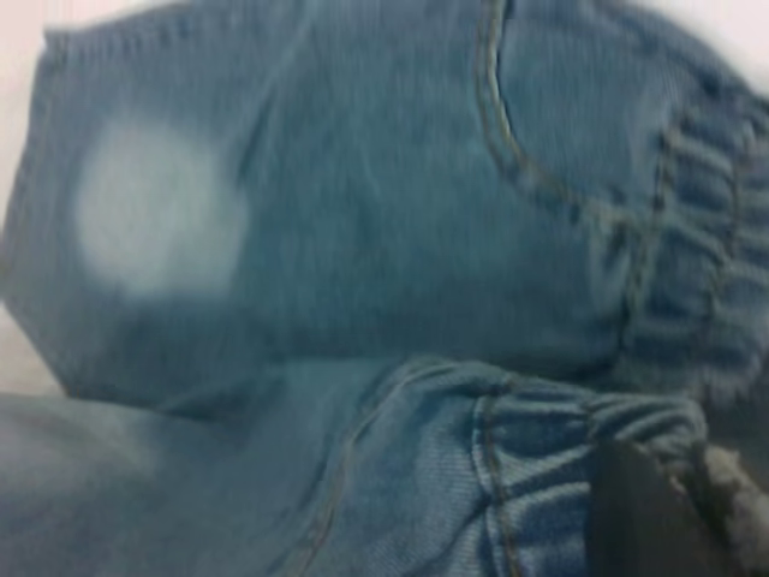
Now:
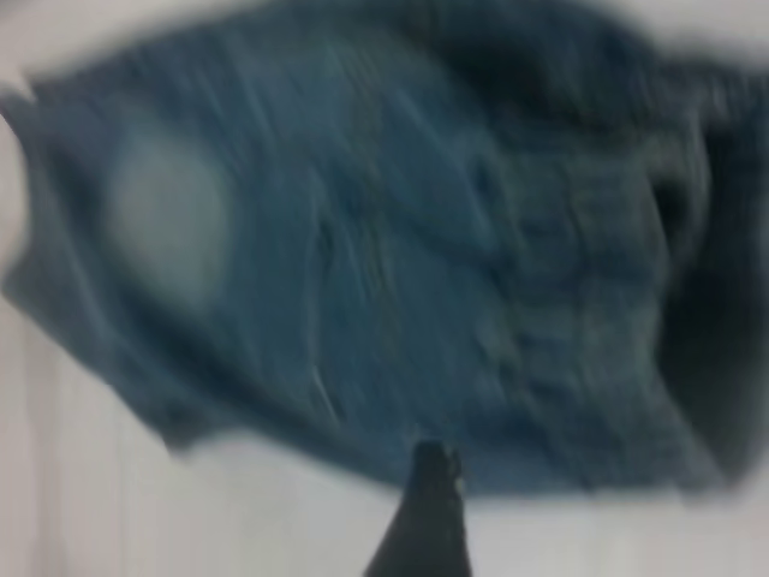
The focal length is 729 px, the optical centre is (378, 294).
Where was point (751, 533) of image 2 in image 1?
out of view
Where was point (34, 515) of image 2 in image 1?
out of view
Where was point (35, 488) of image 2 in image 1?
out of view
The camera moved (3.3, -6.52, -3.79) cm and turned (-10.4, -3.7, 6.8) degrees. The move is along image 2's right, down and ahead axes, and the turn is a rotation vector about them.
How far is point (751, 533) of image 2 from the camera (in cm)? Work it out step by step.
In image 1: out of view, so can't triangulate
Estimated depth ~ 21.3 cm
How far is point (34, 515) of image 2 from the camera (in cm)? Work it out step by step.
In image 1: out of view, so can't triangulate
Estimated depth ~ 58.8 cm
